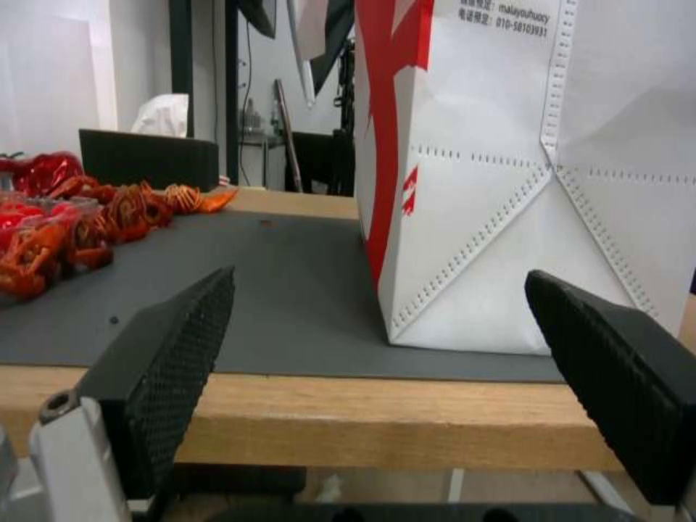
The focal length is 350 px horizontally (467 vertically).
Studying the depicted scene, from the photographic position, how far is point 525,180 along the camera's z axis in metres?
0.220

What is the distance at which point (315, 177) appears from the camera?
270.5 centimetres

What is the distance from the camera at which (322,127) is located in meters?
2.743

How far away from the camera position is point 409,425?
6.63 inches

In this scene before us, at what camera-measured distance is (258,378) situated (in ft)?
0.608

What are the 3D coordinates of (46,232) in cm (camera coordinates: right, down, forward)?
(-22.5, -1.4, 25.7)

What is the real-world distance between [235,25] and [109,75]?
2.099 feet

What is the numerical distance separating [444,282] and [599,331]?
13.6cm

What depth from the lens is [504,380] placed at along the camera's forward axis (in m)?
0.205

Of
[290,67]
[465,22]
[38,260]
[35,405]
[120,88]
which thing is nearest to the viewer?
[35,405]

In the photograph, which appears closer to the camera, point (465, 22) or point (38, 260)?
point (465, 22)

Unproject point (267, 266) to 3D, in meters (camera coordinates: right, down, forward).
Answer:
(-0.081, 0.006, 0.345)

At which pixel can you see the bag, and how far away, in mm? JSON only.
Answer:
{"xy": [507, 217], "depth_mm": 221}

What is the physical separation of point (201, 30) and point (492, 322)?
1.151m

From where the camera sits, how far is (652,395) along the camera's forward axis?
0.072m

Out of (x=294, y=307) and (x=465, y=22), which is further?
(x=294, y=307)

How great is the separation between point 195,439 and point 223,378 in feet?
0.095

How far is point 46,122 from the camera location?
0.723 metres
